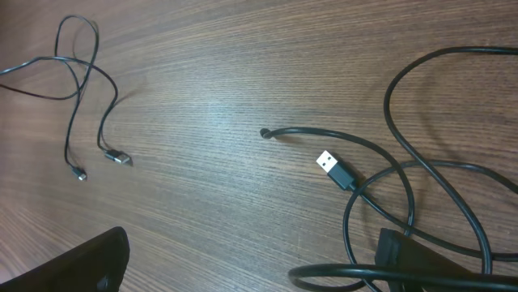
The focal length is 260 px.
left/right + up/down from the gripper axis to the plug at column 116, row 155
left: 6.9 inches; down: 2.9 inches
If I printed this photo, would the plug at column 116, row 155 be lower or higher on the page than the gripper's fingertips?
higher
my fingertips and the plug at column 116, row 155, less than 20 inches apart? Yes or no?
yes
